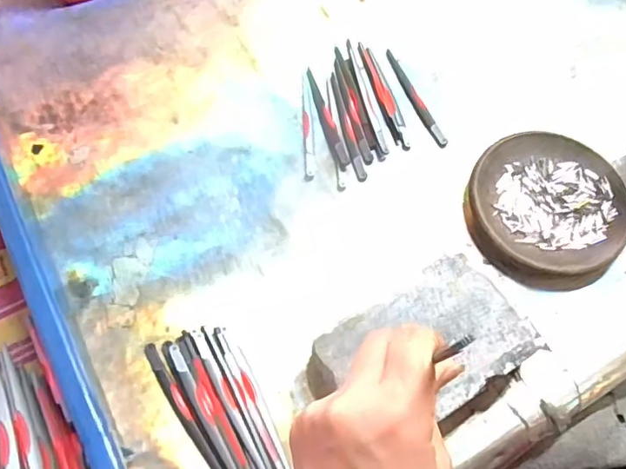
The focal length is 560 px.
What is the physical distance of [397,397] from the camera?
0.230 metres

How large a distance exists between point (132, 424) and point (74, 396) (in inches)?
2.95

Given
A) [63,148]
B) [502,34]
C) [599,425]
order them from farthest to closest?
[502,34]
[63,148]
[599,425]

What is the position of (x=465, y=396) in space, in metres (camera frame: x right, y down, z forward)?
(0.088, 0.093, 0.320)

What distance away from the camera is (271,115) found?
1.481 feet

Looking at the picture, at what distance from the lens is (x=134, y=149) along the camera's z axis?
0.440 m

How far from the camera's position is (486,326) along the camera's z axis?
0.339 meters

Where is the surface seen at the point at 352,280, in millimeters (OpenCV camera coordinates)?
(28, 32, 396)

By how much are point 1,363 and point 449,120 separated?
1.152 feet

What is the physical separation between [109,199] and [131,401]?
14.9 centimetres

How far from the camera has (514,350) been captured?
332 millimetres

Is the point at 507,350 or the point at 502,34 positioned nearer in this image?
the point at 507,350

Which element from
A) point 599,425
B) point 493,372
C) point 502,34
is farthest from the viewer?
point 502,34

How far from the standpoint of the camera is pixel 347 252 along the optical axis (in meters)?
0.404

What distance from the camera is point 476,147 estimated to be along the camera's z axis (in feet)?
1.404

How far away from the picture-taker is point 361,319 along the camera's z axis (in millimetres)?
342

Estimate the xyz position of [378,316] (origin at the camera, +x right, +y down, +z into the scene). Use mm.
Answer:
(40, 50, 343)

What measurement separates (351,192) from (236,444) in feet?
0.629

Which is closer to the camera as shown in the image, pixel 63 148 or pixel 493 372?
pixel 493 372

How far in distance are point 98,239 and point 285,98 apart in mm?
180

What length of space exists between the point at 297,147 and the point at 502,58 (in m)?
0.198

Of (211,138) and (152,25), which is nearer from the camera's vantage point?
(211,138)

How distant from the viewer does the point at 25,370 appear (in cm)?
33.4
